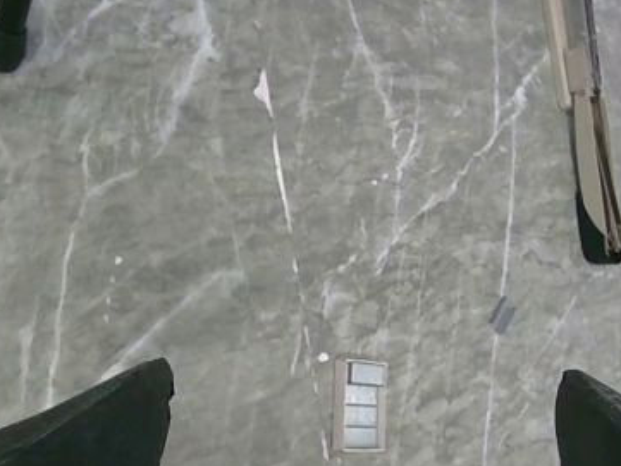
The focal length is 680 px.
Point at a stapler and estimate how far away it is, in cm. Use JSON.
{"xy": [587, 100], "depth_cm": 56.2}
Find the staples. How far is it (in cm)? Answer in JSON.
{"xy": [362, 403], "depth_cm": 40.5}
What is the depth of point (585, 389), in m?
0.126
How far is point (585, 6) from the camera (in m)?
0.583
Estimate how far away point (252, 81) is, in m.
0.396
